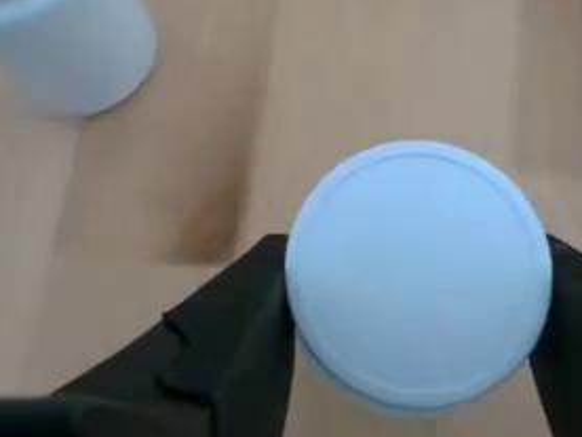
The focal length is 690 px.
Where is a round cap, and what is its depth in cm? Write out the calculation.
Position in the image: (416, 260)
Opposite edges: (344, 164), (491, 385)
Size in pixels = √((491 − 344)² + (385 − 164)²) = 265 px
Physical size ≈ 3.4 cm
Distance = focal length × physical size / size in pixels = 690 × 3.4 / 265 = 8.9 cm
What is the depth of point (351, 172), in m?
0.094
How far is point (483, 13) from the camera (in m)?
0.191
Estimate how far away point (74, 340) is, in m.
0.160
